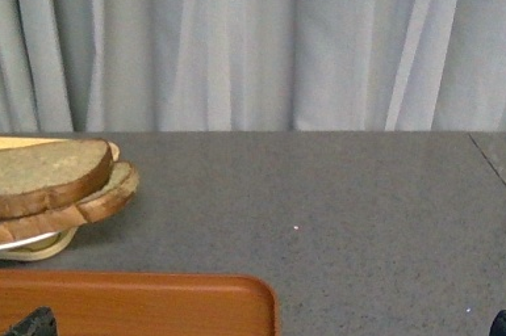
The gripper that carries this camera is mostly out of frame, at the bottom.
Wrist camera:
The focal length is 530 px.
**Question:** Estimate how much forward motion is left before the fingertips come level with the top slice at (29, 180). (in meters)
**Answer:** 0.340 m

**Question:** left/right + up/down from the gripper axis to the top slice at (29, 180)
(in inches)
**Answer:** left: 7.4 in, down: 5.7 in

